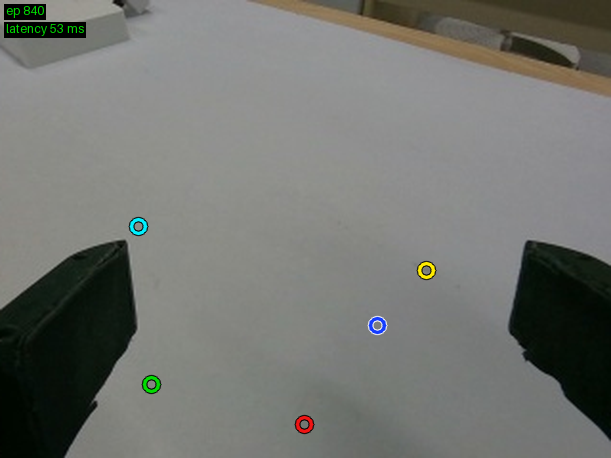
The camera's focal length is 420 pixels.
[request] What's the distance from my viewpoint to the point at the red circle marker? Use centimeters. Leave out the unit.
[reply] 13.7
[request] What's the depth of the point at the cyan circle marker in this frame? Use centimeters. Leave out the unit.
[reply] 19.4
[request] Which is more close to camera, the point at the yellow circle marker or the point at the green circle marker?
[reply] point at the green circle marker
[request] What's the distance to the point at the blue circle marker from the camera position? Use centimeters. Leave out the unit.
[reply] 16.6
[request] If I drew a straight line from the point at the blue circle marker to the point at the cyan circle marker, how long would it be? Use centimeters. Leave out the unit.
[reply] 11.8
